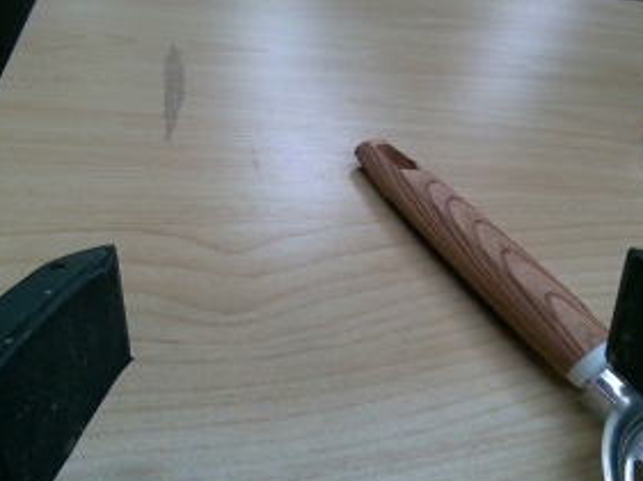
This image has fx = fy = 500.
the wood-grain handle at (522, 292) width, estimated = 0.8 inches
